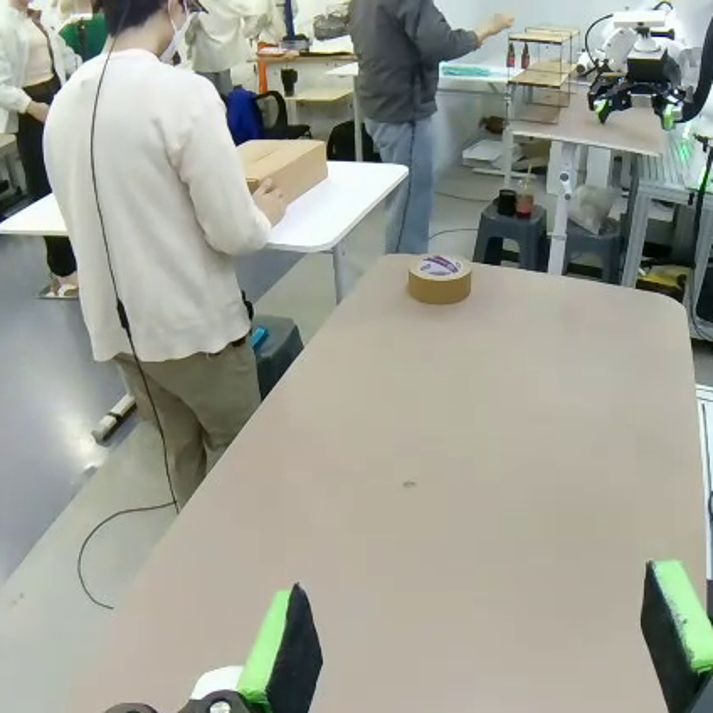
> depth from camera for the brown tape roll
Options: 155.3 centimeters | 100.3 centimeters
100.3 centimeters
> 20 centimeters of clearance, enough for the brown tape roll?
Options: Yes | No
Yes
